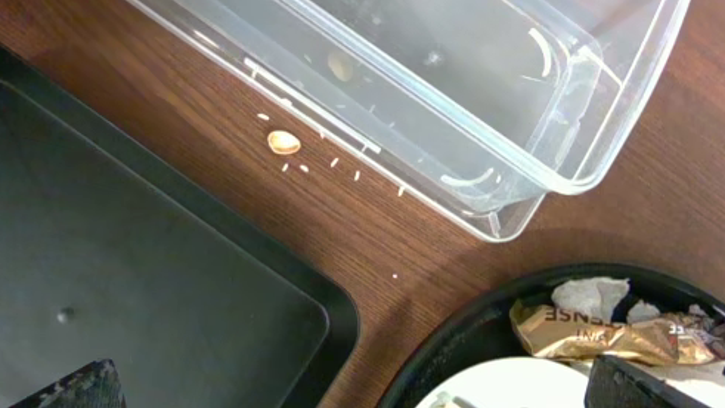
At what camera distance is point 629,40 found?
30.0 cm

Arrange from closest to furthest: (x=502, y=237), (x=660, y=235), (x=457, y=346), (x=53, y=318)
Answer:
(x=53, y=318)
(x=457, y=346)
(x=502, y=237)
(x=660, y=235)

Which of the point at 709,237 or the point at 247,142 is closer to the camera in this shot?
the point at 247,142

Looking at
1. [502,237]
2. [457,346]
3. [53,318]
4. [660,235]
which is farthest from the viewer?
[660,235]

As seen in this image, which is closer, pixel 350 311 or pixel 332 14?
pixel 350 311

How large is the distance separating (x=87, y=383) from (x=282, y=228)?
21.4cm

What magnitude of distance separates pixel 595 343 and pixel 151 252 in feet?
0.851

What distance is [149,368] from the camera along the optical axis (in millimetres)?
259

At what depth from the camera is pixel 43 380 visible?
246 millimetres

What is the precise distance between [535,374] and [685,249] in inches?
7.02

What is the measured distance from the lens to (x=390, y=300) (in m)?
0.300

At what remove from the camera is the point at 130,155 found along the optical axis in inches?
10.72

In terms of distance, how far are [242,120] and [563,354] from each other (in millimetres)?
238

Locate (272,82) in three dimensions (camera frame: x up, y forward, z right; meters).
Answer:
(0.079, 0.312, -0.058)

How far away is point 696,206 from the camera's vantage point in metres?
0.372

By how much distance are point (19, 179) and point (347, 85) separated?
198 millimetres

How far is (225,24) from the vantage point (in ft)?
1.014

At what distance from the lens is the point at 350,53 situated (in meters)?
0.232

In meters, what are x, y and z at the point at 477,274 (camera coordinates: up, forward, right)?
(-0.046, 0.317, 0.076)

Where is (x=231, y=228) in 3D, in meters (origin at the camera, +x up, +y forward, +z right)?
(-0.014, 0.279, -0.077)

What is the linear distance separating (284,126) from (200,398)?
16.9 cm

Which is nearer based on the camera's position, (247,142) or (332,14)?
(247,142)

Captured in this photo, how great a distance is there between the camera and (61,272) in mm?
260
